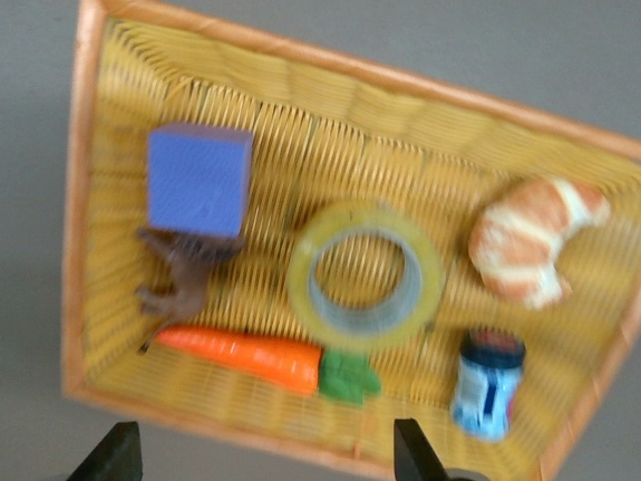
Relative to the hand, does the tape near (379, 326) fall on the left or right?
Right
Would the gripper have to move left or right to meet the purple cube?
Left
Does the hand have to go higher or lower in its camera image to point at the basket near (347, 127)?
Up
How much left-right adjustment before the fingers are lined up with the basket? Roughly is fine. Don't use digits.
Two inches right
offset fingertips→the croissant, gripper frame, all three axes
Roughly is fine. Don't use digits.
Six inches right; three inches up; five inches forward
